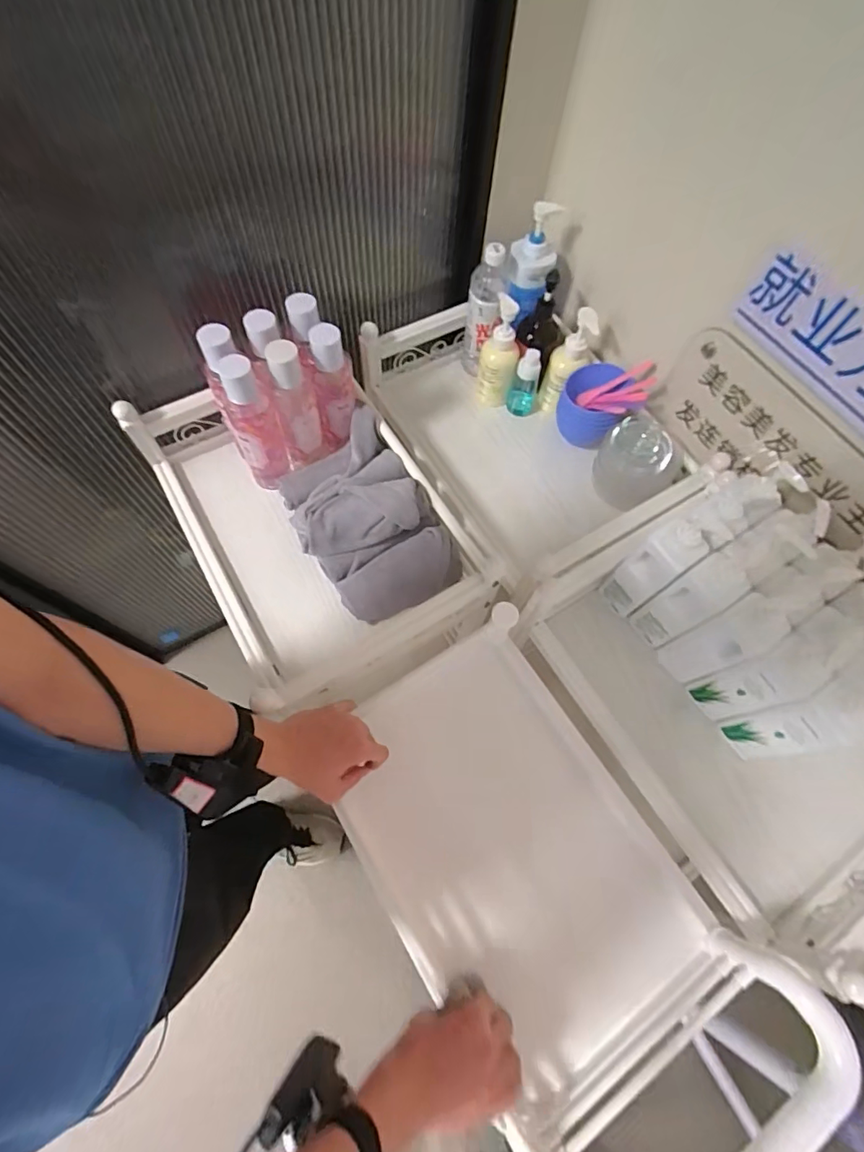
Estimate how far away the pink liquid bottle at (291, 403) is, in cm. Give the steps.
Opposite edges: (278, 339), (313, 462)
Actual span ≈ 18.6 cm
Apparent span = √((313 - 278)² + (462 - 339)²) = 128 px
Focal length ≈ 500 px
Depth = focal length × actual span / apparent span = 500 × 18.6 / 128 = 72.7 cm
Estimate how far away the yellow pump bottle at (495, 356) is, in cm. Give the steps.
Opposite edges: (514, 300), (485, 406)
Actual span ≈ 17.9 cm
Apparent span = √((514 - 485)² + (406 - 300)²) = 110 px
Depth = focal length × actual span / apparent span = 500 × 17.9 / 110 = 81.4 cm
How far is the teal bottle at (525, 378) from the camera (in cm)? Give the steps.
Opposite edges: (528, 348), (518, 417)
Actual span ≈ 11.6 cm
Apparent span = √((528 - 518)² + (417 - 348)²) = 70 px
Depth = focal length × actual span / apparent span = 500 × 11.6 / 70 = 82.9 cm
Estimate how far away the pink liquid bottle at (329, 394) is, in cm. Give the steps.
Opposite edges: (321, 322), (346, 442)
Actual span ≈ 18.2 cm
Apparent span = √((346 - 321)² + (442 - 322)²) = 123 px
Depth = focal length × actual span / apparent span = 500 × 18.2 / 123 = 74.0 cm
